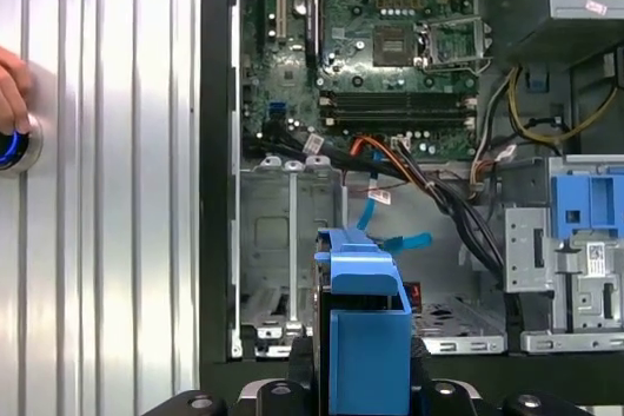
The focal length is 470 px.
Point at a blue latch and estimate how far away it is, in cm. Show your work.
Pixel: (622, 202)
Endpoints: (609, 170), (610, 232)
Apparent size = sqrt((610 - 609)^2 + (232 - 170)^2) = 62 px
True size: about 4.4 cm
Distance = focal length * true size / apparent size = 470 * 4.4 / 62 = 33.4 cm
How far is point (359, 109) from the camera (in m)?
0.472
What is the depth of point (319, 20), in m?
0.416
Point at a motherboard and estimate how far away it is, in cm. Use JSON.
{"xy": [365, 43], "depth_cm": 48.7}
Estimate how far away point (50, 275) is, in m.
0.485
